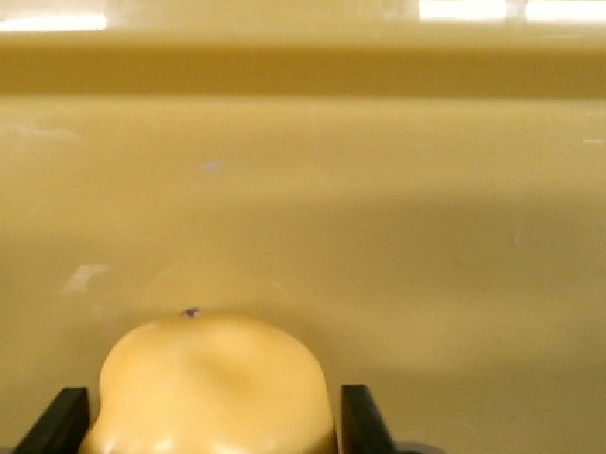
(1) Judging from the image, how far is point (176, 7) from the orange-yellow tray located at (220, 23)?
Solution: 1.2 cm
